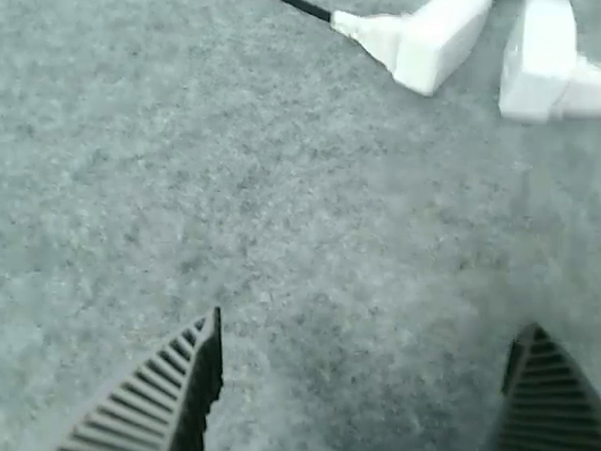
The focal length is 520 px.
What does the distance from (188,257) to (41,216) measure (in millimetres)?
56

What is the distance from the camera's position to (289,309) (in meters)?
0.163

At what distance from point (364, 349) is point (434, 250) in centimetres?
3.9

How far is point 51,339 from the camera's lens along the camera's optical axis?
0.161 meters

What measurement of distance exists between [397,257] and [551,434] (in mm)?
86

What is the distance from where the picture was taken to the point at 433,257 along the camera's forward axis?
0.168 meters

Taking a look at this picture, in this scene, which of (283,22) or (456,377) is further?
(283,22)

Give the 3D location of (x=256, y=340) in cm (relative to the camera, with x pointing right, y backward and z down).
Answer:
(-1.4, -16.0, 3.6)

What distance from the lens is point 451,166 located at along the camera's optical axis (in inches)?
7.14

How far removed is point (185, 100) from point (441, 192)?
100 mm

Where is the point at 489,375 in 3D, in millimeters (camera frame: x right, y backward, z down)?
(56, -156, 44)

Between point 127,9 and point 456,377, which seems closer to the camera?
point 456,377

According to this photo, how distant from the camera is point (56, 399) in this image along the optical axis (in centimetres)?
15.4

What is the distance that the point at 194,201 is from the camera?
177mm

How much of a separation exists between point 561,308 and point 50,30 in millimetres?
221

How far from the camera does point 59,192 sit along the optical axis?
0.181 meters

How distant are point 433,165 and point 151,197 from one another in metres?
0.099

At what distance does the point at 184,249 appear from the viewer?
17.1 cm

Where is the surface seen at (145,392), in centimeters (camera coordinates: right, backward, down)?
(-2.9, -9.3, 3.1)

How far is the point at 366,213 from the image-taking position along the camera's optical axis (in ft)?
0.568
